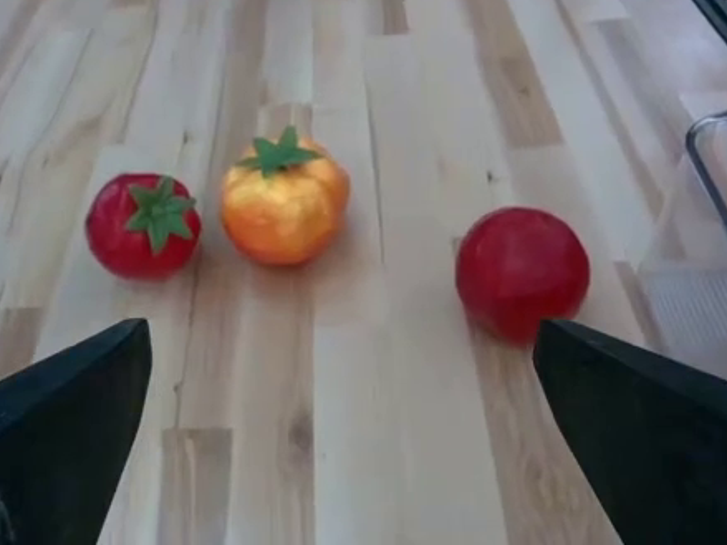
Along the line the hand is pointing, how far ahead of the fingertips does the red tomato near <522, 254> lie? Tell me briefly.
Approx. 14.6 cm.
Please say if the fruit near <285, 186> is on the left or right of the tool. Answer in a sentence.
Pretty sure it's left.
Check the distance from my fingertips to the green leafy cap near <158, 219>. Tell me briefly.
22.0 cm in a straight line.
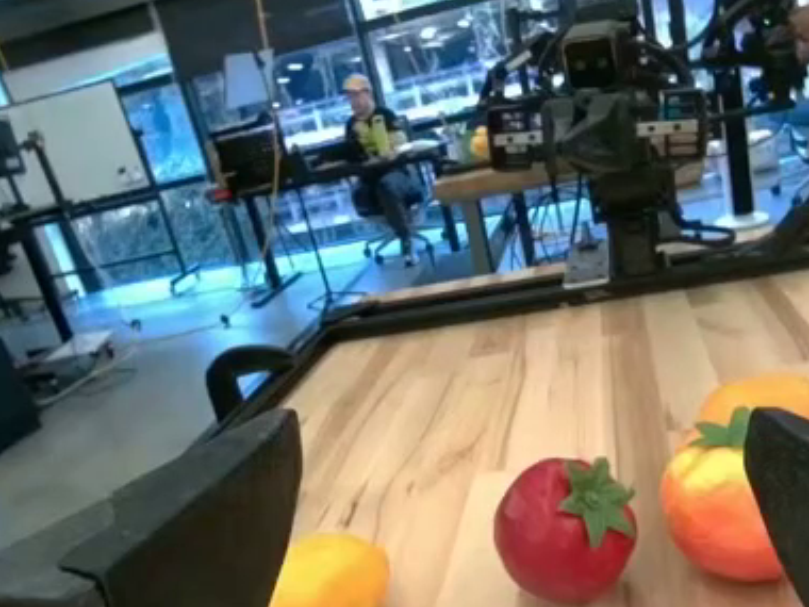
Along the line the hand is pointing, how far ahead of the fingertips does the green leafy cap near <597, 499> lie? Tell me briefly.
Approx. 17.8 cm.
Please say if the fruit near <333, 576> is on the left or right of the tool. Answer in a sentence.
Pretty sure it's left.
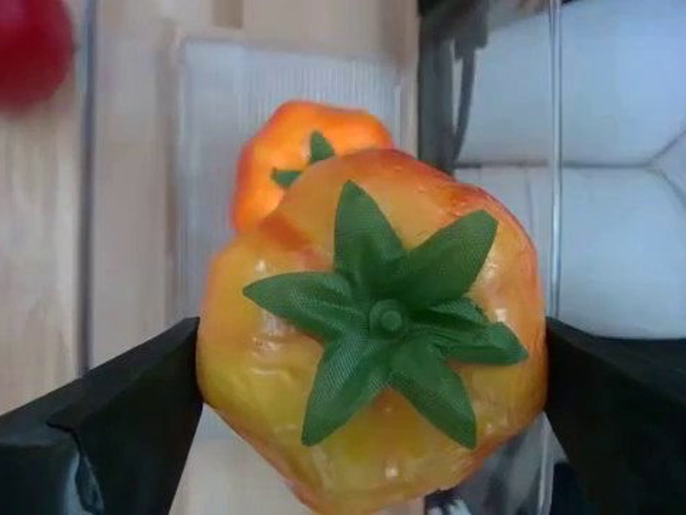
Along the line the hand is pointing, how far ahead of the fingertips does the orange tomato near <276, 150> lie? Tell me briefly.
Approx. 8.4 cm.
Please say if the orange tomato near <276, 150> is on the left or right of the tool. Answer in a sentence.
Pretty sure it's left.
